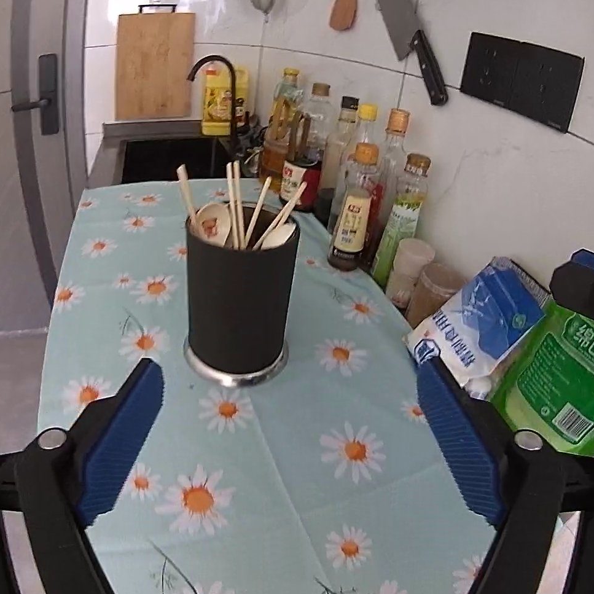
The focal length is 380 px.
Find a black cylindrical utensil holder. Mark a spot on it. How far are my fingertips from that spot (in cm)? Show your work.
Where the fingertips would meet: pixel (292, 362), depth: about 13.1 cm
Black cylindrical utensil holder: pixel (238, 289), depth: about 32.6 cm
Ahead = object depth - fingertip depth = 32.6 - 13.1 = 19.5 cm
Right of the fingertips: about -4.8 cm
Down from the fingertips: about -1.3 cm
Total distance = sqrt(ahead^2 + right^2 + down^2) = sqrt(19.5^2 + (-4.8)^2 + (-1.3)^2) = 20.1 cm
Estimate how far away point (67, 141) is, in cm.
109.3
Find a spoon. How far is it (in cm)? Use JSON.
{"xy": [214, 217], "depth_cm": 37.4}
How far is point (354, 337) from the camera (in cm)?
47.5
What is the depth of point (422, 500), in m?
0.290
